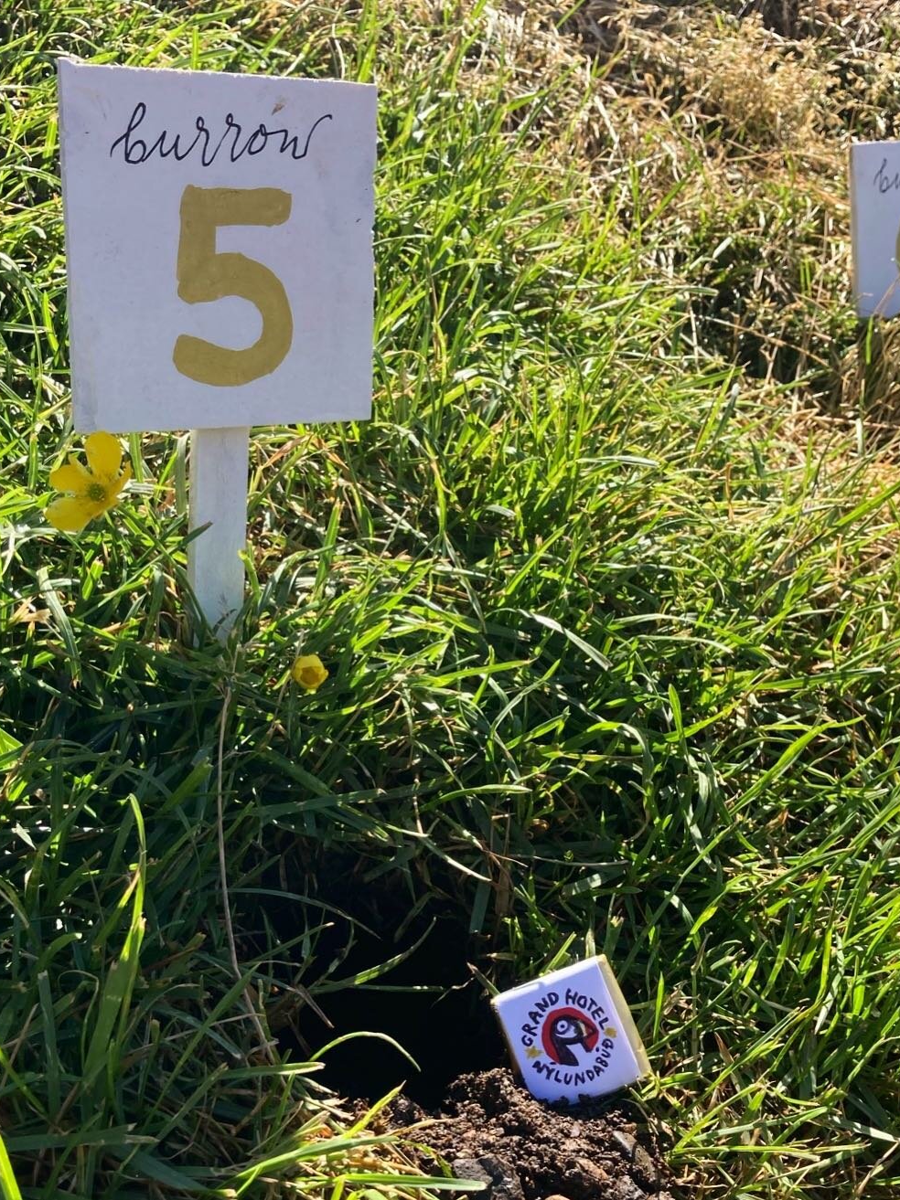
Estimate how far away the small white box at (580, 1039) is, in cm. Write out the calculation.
Edge pixels: (549, 973), (597, 1098)
Physical size ≈ 4.3 cm
Apparent size = √((597 − 549)² + (1098 − 973)²) = 134 px
Focal length ≈ 1450 px
Depth = focal length × physical size / apparent size = 1450 × 4.3 / 134 = 46.5 cm
